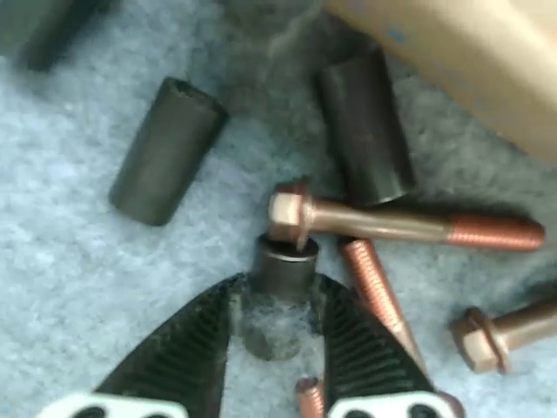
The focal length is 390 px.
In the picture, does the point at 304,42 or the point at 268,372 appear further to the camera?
the point at 268,372

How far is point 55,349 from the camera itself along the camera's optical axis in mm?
130

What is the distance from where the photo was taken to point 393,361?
0.087 m

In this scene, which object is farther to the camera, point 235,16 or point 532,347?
point 532,347

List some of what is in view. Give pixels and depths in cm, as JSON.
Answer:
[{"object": "held sleeve", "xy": [283, 262], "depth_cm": 9.7}, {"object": "crosswise bolt", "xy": [400, 225], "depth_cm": 10.1}]

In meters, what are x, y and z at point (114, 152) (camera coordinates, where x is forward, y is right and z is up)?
(0.106, -0.047, 0.015)

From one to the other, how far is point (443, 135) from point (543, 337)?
63mm

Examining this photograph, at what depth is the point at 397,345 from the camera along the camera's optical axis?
9.1cm

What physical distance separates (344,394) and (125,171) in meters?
0.070

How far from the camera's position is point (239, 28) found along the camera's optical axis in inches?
3.72

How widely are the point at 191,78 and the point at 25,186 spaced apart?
57 millimetres

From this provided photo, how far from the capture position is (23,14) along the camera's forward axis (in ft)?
0.267

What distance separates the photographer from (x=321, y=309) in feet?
0.348

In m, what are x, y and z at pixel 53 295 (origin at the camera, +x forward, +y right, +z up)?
(0.122, -0.073, -0.027)

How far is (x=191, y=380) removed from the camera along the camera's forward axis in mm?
83

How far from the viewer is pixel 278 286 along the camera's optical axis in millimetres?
101

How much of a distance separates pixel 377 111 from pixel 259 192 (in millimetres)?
39
